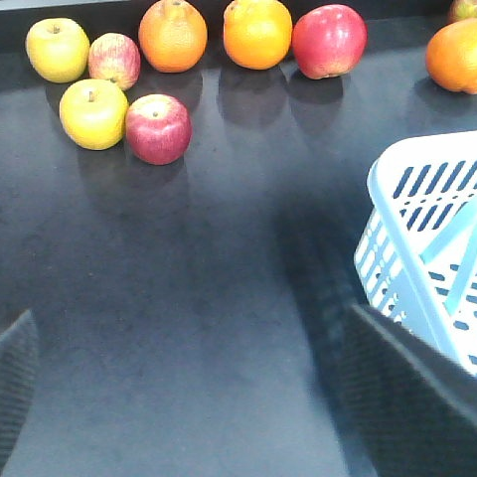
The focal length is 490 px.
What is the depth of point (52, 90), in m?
0.666
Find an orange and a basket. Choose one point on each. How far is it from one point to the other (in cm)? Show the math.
Orange: pixel (173, 29), depth ≈ 62.8 cm
Basket: pixel (437, 253), depth ≈ 33.5 cm
Offset in the image plane ≈ 32.1 cm
Depth offset = 62.8 − 33.5 = 29.3 cm
Straight-line distance = √(offset in the image plane² + depth offset²) = √(32.1² + 29.3²) = 43.5 cm
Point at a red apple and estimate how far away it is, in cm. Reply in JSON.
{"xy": [329, 37], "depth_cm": 61.3}
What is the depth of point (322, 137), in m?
0.620
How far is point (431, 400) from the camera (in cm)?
8.1
